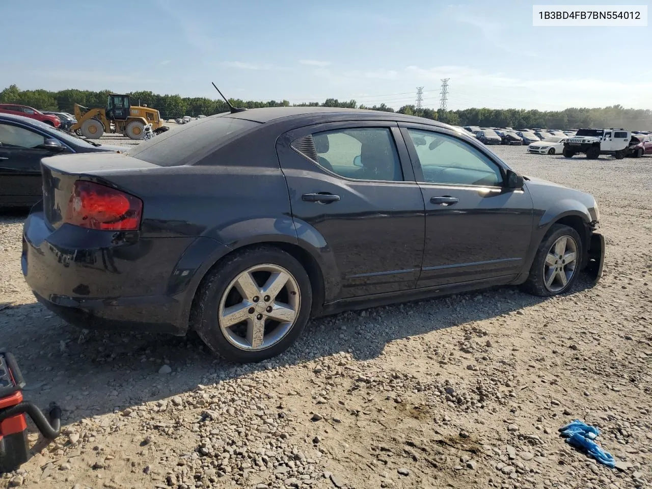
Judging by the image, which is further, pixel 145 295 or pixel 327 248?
pixel 327 248

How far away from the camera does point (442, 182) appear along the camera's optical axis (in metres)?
4.02

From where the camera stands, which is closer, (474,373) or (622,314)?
(474,373)

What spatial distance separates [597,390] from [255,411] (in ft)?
7.04

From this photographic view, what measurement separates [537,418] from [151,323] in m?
2.27

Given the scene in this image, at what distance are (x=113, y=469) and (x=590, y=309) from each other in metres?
4.08

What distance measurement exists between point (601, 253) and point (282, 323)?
3693mm

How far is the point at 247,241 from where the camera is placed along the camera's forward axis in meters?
3.05

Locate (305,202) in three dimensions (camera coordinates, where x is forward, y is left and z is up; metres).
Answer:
(3.31, 0.13, 0.27)

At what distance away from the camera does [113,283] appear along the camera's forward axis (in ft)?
9.19

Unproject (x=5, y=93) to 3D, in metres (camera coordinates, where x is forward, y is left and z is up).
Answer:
(65.44, 41.27, 19.37)

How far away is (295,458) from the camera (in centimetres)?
243

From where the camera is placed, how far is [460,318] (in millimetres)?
4297

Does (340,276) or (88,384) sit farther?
(340,276)

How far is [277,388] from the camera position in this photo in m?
3.05

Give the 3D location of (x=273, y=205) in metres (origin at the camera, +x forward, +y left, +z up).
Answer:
(3.19, 0.33, 0.25)

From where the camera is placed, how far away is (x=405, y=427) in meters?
2.72

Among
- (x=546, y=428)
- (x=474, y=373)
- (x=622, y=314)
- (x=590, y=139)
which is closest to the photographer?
(x=546, y=428)

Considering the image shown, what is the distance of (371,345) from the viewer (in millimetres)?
3695

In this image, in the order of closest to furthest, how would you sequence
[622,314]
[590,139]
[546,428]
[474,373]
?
[546,428] < [474,373] < [622,314] < [590,139]

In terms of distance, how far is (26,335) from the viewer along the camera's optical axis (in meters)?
3.53

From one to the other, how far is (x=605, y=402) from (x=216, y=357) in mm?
2440

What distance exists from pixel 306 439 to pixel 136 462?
0.81 metres
